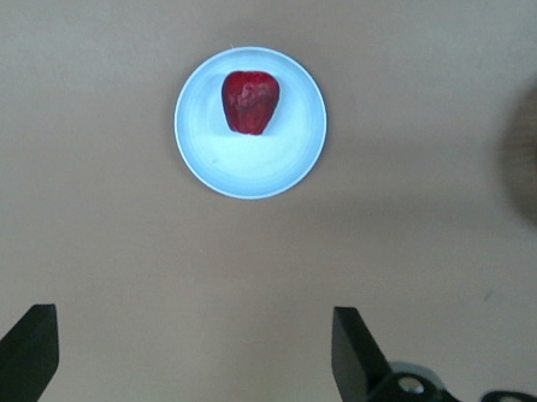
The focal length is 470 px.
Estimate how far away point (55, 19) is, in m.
0.626
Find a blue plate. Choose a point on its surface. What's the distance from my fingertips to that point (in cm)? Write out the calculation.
Where the fingertips would meet: pixel (194, 334), depth ≈ 16.4 cm
Blue plate: pixel (240, 165), depth ≈ 64.3 cm
Ahead = object depth − fingertip depth = 64.3 − 16.4 = 47.9 cm
Right of the fingertips ≈ 3.2 cm
Down from the fingertips ≈ -5.2 cm
Total distance = √(ahead² + right² + down²) = √(47.9² + 3.2² + (-5.2)²) = 48.3 cm
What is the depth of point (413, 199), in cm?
64.3
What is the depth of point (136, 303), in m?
0.684
